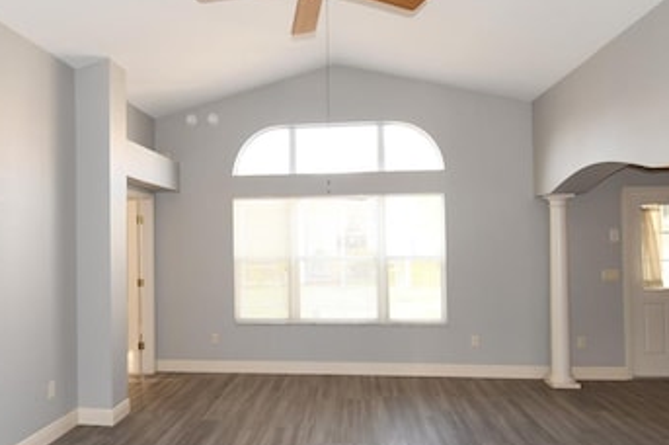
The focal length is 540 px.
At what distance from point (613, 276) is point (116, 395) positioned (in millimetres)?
5379

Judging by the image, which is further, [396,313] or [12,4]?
[396,313]

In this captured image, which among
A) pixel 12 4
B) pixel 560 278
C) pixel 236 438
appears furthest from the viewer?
pixel 560 278

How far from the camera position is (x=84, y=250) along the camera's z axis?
4.42 m

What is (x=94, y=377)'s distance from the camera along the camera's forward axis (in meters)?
4.38

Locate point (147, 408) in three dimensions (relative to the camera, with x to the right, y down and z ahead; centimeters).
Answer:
(-178, 176, 486)

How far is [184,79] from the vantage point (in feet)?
17.9

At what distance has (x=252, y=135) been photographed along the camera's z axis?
21.3ft

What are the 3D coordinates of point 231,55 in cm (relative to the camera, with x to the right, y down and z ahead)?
(-103, -161, 517)

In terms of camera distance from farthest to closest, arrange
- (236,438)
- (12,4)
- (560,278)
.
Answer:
(560,278)
(236,438)
(12,4)

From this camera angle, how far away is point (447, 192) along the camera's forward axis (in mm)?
6398

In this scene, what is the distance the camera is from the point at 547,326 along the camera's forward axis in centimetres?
626

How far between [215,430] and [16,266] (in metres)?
2.02

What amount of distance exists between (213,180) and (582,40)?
4065 millimetres

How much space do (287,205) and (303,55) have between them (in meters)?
1.77

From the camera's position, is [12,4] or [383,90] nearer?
[12,4]

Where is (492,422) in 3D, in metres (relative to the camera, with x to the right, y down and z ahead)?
(1.32, 1.71, 4.68)

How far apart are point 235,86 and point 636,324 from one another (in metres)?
5.27

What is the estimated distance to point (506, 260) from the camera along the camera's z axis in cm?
632

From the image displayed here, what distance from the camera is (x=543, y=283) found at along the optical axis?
20.7 feet

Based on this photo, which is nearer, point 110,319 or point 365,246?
point 110,319

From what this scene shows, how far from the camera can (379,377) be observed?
6.22 m

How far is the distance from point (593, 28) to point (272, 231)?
152 inches
